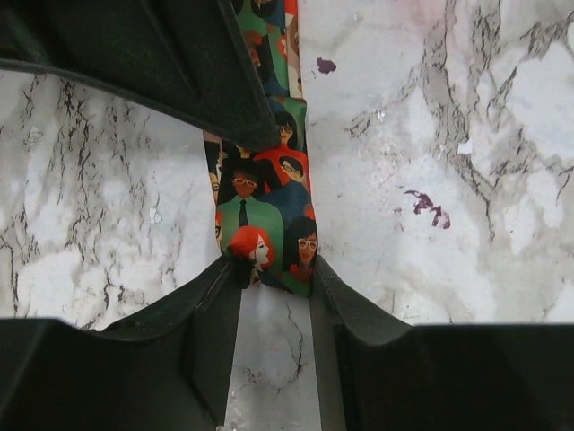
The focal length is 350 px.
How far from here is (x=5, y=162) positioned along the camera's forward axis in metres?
0.161

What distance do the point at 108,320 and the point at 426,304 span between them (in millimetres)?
142

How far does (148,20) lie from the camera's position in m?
0.114

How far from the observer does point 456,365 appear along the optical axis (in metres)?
0.031

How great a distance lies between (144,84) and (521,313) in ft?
0.604

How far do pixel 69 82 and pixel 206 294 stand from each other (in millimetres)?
137

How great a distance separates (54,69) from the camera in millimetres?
110

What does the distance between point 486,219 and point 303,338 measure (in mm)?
100

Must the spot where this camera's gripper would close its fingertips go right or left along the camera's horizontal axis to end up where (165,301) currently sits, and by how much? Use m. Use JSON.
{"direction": "left", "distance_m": 0.026}

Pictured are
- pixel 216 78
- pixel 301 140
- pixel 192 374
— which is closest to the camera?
pixel 192 374

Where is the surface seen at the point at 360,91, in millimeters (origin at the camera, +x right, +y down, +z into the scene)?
(34, -61, 166)

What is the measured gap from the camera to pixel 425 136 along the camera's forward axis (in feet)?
0.538

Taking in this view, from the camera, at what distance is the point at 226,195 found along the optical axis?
13.9 cm

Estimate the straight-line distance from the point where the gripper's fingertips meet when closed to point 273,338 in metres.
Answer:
0.034

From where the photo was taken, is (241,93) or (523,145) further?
(523,145)

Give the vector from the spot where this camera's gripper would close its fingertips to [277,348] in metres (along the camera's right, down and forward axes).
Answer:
(0.001, 0.038, 0.006)

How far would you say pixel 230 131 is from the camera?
0.456ft

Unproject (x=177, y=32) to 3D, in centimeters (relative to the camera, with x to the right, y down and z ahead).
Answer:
(-3.8, -6.3, 11.7)

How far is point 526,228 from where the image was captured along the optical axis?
161 mm

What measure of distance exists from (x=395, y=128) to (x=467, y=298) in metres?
0.084

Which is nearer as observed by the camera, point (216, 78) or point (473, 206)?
point (216, 78)

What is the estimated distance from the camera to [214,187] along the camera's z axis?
160 millimetres

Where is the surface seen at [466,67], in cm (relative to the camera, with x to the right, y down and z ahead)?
(8.5, -7.3, 16.7)

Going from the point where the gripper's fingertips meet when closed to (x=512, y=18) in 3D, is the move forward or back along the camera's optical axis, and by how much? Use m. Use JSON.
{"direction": "forward", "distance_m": 0.021}

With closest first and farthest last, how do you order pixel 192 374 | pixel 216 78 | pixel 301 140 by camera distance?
pixel 192 374 < pixel 216 78 < pixel 301 140

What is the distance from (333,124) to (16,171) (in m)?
0.148
